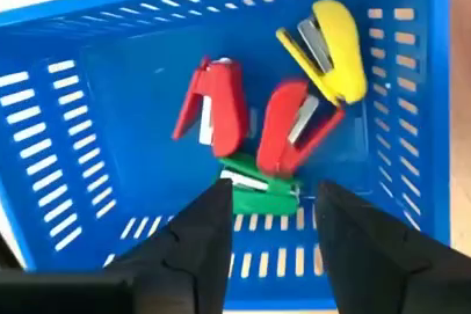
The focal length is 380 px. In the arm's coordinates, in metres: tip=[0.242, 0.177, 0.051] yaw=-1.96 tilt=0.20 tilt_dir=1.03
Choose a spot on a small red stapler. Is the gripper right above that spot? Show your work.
Small red stapler: pixel (283, 154)
Going straight down, the gripper lands at: (290, 140)
Gap right in the image ≈ -0.002 m
Gap up in the image ≈ -0.007 m
Image right, in the arm's axes = (cos(yaw), sin(yaw)) = (cos(-1.96), sin(-1.96)) = (-0.379, -0.925)
Image up, in the arm's axes = (-sin(yaw), cos(yaw)) = (0.925, -0.379)
Move = gap right × image right + gap up × image up = -0.002 × (-0.379, -0.925) + (-0.007) × (0.925, -0.379) = (-0.006, 0.005) m
Goal = tip + move = (0.242, 0.177) + (-0.006, 0.005) = (0.236, 0.182) m
Distance to move = √((-0.006)² + 0.005²) = 0.008 m
Lined up (within 0.02 m)? 0.008 < 0.02, so yes
